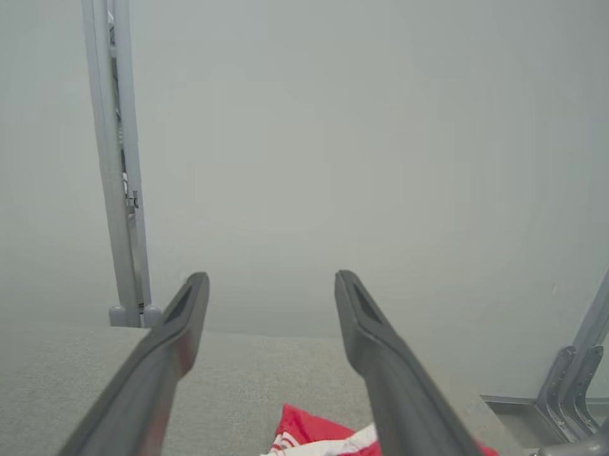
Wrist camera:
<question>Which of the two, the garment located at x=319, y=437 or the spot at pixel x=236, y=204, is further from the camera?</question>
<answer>The spot at pixel x=236, y=204.</answer>
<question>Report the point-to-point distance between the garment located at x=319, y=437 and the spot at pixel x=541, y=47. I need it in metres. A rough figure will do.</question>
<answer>0.79 meters.</answer>
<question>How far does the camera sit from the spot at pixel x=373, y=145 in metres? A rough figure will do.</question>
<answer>0.66 meters.</answer>
